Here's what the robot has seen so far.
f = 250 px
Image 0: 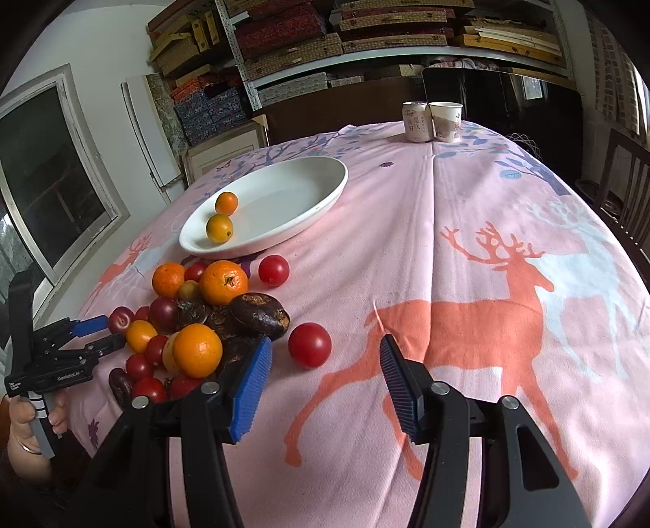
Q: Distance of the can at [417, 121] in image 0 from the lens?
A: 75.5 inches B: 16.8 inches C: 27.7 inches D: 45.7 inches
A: B: 16.8 inches
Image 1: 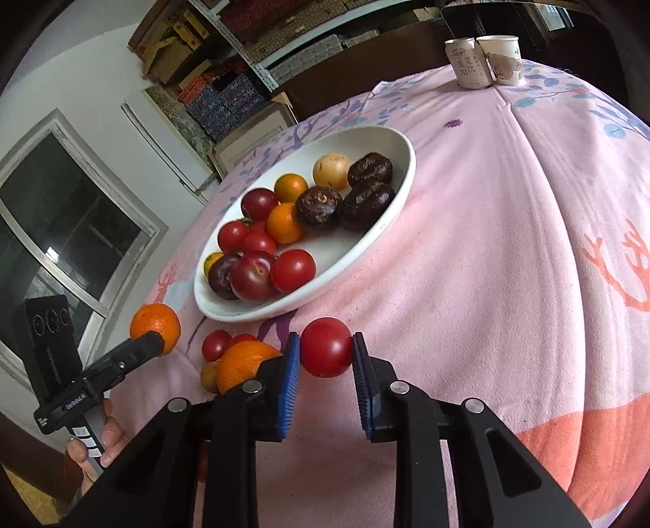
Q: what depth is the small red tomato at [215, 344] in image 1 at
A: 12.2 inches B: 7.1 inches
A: B: 7.1 inches
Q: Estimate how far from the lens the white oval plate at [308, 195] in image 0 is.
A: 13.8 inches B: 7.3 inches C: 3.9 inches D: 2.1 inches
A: A: 13.8 inches
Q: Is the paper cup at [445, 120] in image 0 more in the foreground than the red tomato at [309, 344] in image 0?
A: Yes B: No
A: B: No
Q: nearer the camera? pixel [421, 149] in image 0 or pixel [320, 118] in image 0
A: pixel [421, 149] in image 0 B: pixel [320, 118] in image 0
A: A: pixel [421, 149] in image 0
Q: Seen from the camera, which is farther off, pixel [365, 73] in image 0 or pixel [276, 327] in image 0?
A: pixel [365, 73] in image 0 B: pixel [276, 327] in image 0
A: A: pixel [365, 73] in image 0
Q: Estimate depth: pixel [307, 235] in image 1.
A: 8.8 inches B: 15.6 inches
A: A: 8.8 inches
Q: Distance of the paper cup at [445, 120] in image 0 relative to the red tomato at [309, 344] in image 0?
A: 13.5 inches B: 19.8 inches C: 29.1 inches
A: B: 19.8 inches
